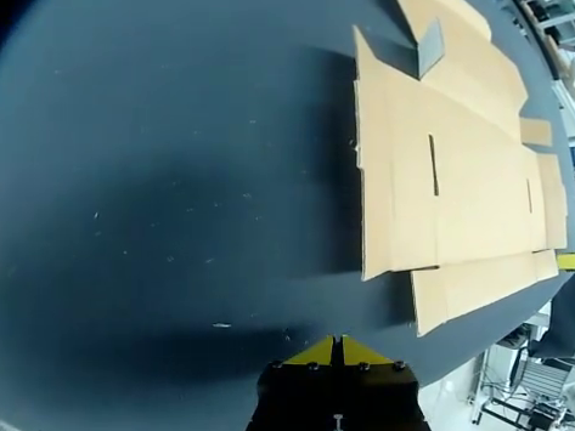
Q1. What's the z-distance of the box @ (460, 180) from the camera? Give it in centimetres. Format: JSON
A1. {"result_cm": 15.9}

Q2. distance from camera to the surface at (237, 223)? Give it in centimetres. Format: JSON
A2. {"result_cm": 11.3}

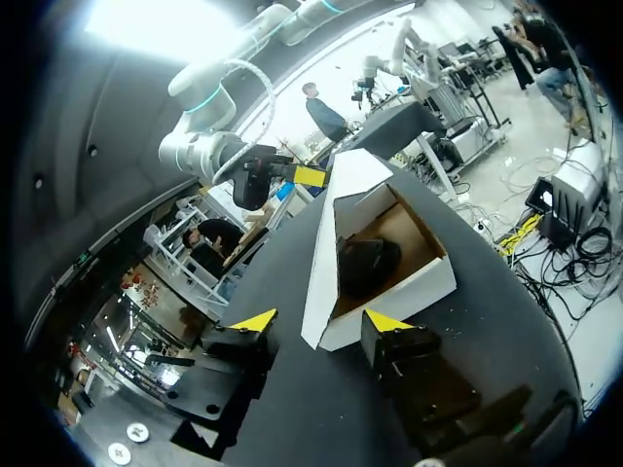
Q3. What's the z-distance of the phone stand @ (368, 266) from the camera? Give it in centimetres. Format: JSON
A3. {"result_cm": 23.6}

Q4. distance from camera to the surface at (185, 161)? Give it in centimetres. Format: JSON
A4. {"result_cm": 31.1}

